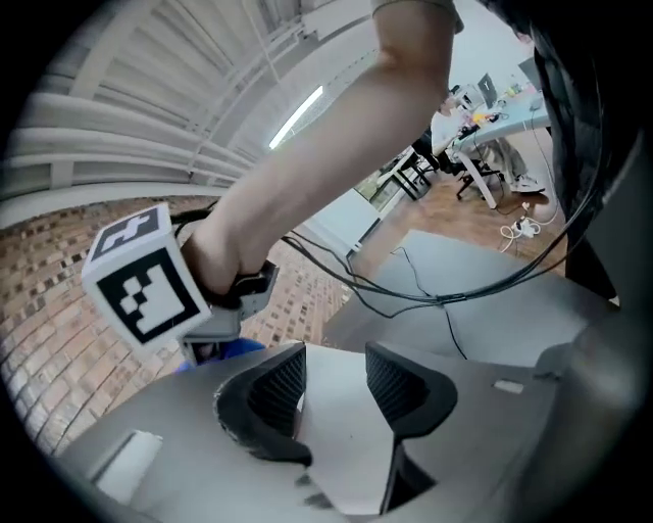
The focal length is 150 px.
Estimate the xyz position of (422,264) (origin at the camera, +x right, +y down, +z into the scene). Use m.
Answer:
(0.367, 0.005, 0.559)

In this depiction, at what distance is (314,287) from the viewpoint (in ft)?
4.878

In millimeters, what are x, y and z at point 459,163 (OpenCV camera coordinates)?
(1335, -1020, 1149)

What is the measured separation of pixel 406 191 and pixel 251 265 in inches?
123.20

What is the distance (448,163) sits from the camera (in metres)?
1.252

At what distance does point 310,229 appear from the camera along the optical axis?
10.975 ft

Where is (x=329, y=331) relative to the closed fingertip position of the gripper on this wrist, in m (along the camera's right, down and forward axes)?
(-0.014, 0.341, 0.732)

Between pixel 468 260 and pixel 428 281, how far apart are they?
0.153m

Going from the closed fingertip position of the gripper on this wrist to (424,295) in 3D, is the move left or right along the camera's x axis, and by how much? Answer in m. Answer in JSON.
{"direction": "right", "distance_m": 0.306}

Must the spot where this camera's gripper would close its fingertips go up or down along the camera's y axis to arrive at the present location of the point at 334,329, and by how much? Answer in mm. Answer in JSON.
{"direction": "down", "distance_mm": 314}

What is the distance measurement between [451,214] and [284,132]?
2.454 meters

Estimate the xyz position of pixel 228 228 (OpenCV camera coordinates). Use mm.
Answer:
(-81, -27, 108)

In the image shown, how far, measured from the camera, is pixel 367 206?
3.279m

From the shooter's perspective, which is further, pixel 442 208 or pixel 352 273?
pixel 352 273

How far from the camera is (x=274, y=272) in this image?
0.557ft

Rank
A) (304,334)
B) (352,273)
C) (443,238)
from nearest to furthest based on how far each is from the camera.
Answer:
(443,238), (304,334), (352,273)

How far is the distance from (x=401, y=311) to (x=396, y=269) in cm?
23.9

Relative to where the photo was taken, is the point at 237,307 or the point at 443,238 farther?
the point at 443,238

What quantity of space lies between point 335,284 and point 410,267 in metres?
1.329

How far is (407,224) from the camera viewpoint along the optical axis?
2.318 metres

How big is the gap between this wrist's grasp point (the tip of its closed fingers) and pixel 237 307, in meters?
0.092

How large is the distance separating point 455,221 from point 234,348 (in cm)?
205.7

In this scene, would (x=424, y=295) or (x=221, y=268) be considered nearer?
(x=221, y=268)

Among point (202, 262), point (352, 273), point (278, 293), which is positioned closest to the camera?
point (202, 262)

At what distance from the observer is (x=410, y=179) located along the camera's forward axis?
9.159ft

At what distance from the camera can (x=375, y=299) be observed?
0.680 m

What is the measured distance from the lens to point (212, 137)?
49.77 inches
